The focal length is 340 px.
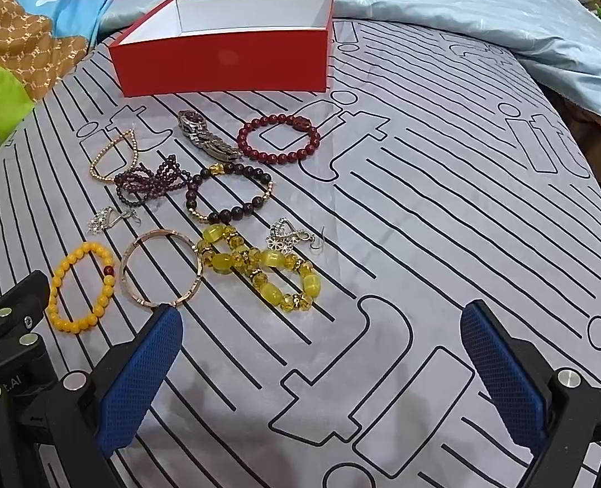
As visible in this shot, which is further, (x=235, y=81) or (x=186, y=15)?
(x=186, y=15)

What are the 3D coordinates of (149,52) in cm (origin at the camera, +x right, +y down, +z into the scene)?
(-15.2, -18.4, 27.9)

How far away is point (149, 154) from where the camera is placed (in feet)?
0.895

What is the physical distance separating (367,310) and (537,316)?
112 millimetres

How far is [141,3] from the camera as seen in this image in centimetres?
43.8

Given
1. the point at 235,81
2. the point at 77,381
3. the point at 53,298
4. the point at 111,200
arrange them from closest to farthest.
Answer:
the point at 77,381
the point at 53,298
the point at 111,200
the point at 235,81

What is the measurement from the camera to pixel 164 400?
0.165 metres

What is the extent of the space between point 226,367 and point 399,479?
109 millimetres

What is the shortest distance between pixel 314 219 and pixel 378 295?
6.7cm

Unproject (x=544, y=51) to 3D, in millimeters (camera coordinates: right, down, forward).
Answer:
(385, -296, 381)

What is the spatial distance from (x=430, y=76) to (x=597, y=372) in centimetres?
32.9

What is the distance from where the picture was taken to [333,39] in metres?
0.383

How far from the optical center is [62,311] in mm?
195

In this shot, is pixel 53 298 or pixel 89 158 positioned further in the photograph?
pixel 89 158

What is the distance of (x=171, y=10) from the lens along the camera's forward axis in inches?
14.82

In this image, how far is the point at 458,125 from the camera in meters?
0.279

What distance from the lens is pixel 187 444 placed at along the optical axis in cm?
15.3

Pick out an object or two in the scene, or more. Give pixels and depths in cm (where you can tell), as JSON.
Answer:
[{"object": "orange bead bracelet", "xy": [82, 287]}, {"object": "red bead bracelet", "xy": [278, 137]}, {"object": "yellow glass bracelet", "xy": [259, 268]}, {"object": "empty red box", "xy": [224, 51], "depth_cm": 27.8}, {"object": "gold bangle", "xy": [161, 267]}]
